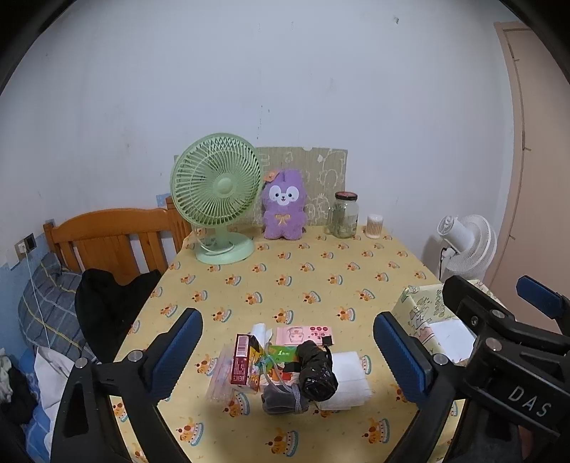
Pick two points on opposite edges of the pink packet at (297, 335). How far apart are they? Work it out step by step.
Real span: about 9.3 cm
Opposite edges: (275, 335), (332, 335)
Span in pixels = 332 - 275 = 57 px
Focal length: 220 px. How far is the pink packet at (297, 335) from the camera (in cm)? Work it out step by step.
Depth = focal length * real span / span in pixels = 220 * 9.3 / 57 = 35.9 cm
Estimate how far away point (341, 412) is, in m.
0.218
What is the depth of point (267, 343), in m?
0.303
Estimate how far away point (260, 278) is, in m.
0.499
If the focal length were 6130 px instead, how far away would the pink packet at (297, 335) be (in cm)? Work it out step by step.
Depth = focal length * real span / span in pixels = 6130 * 9.3 / 57 = 1000.2 cm
